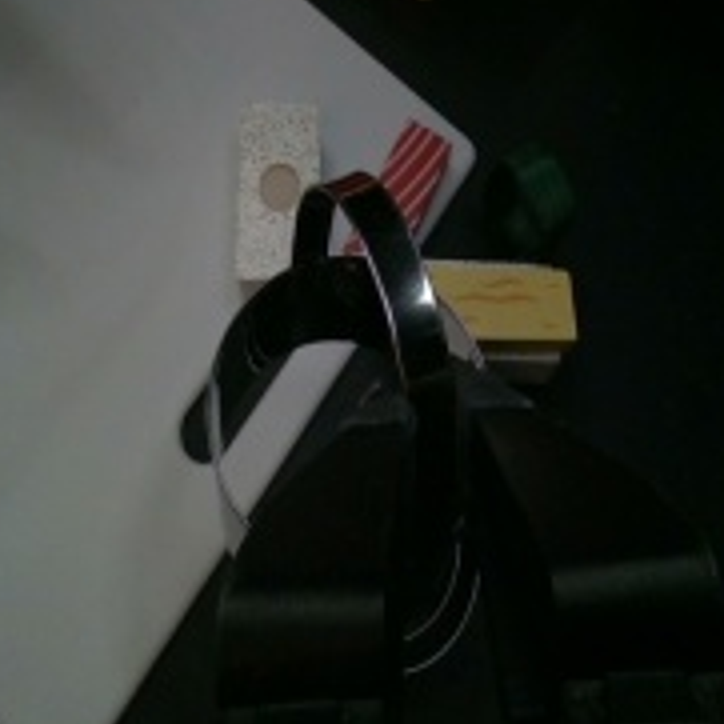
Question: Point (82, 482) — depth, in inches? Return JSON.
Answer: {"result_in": 11.2}

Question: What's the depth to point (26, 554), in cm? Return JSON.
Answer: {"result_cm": 27.6}

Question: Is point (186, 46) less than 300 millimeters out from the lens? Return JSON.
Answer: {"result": false}

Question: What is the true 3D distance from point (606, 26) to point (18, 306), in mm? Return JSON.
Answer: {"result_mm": 354}

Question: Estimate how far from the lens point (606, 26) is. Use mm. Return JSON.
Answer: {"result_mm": 379}

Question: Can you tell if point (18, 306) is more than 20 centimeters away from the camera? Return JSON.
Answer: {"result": true}

